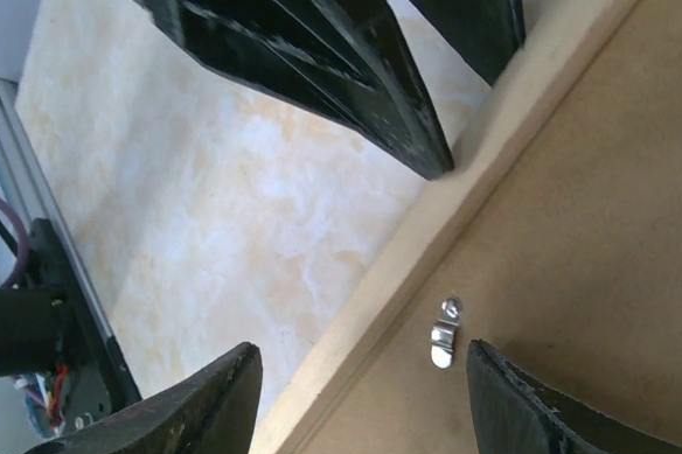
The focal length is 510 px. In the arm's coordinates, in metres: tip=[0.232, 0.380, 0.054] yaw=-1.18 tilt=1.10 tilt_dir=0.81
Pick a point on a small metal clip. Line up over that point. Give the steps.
Small metal clip: pixel (444, 329)
Going straight down, the gripper lands at: (418, 349)
Gap right in the image ~ 0.012 m
Gap up in the image ~ 0.007 m
Image right, in the arm's axes = (cos(yaw), sin(yaw)) = (cos(-1.18), sin(-1.18)) = (0.381, -0.925)
Image up, in the arm's axes = (-sin(yaw), cos(yaw)) = (0.925, 0.381)
Move = gap right * image right + gap up * image up = 0.012 * (0.381, -0.925) + 0.007 * (0.925, 0.381) = (0.011, -0.008) m
Goal = tip + move = (0.232, 0.380) + (0.011, -0.008) = (0.243, 0.372) m
Distance to move = sqrt(0.011**2 + (-0.008)**2) = 0.014 m
Lined up already (within 0.02 m)? 0.014 < 0.02, so yes
